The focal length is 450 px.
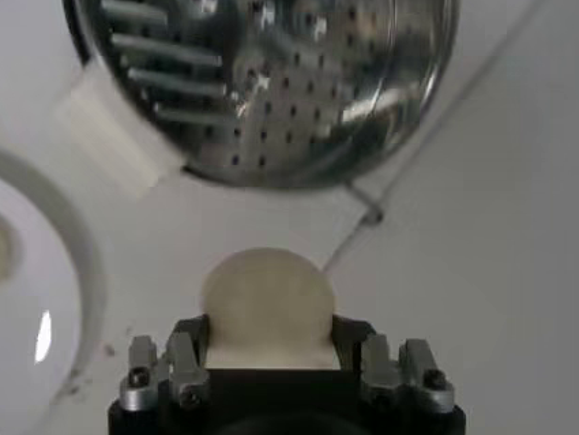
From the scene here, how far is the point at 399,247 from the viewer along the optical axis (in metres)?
0.66

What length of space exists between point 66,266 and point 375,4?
406mm

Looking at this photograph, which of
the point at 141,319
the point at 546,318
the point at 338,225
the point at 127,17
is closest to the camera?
the point at 127,17

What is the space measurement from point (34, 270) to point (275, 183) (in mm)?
269

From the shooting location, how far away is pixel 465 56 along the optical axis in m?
0.69

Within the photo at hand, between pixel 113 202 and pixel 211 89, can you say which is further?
pixel 113 202

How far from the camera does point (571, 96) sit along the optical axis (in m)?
0.71

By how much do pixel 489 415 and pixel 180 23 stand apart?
0.78 metres

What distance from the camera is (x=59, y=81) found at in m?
0.44

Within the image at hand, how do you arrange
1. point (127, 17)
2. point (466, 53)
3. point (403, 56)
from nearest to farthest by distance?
1. point (127, 17)
2. point (403, 56)
3. point (466, 53)

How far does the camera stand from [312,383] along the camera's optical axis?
6.19 inches

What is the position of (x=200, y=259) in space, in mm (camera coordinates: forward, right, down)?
(538, -109, 52)

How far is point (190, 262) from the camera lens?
20.94 inches

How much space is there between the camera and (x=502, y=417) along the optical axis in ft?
2.61

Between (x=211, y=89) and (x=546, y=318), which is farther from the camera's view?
(x=546, y=318)

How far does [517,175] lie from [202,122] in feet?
1.82

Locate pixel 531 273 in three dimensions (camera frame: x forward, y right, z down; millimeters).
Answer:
(778, 402, 93)

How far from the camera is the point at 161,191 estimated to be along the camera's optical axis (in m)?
0.51

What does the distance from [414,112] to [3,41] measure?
39.4 cm

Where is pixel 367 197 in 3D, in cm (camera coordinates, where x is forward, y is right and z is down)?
(64.2, 10.8, -2.9)

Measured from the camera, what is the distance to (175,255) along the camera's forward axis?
522 millimetres

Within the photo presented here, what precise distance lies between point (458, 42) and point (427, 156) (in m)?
0.17

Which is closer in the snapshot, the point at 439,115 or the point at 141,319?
the point at 141,319
